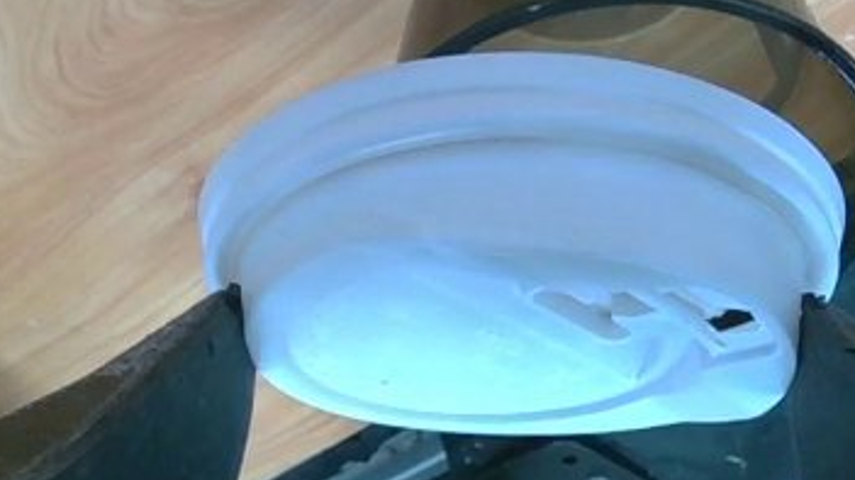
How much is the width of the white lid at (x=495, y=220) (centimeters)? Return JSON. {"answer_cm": 8}
